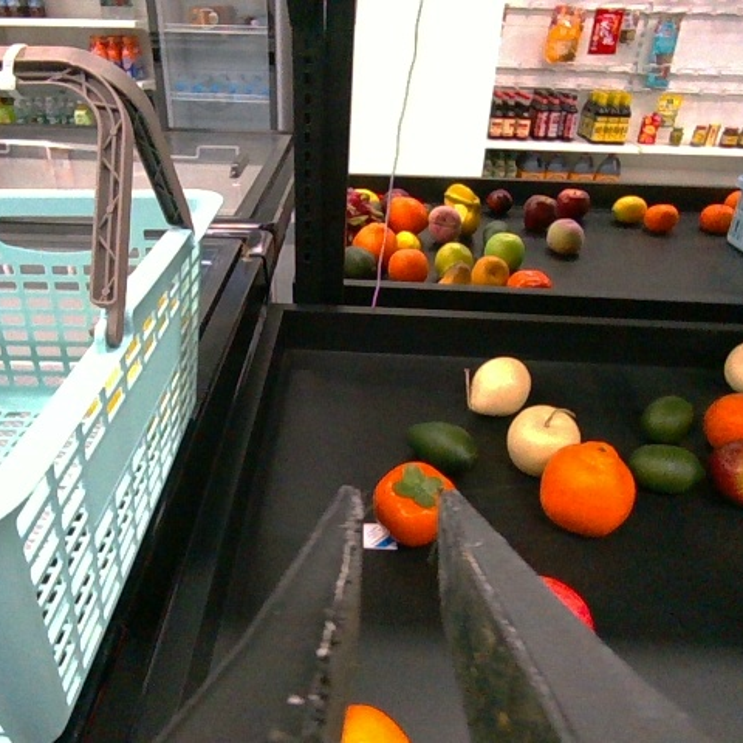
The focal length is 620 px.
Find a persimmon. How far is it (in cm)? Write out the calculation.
Location: (409, 522)
Opposite edges: (396, 539), (423, 464)
Apparent size = √((423 − 396)² + (539 − 464)²) = 80 px
Actual size ≈ 8.3 cm
Depth = focal length × actual size ÷ apparent size = 620 × 8.3 ÷ 80 = 64.3 cm
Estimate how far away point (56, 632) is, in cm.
27.9
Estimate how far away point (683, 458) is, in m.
0.71
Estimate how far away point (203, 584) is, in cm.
50.0
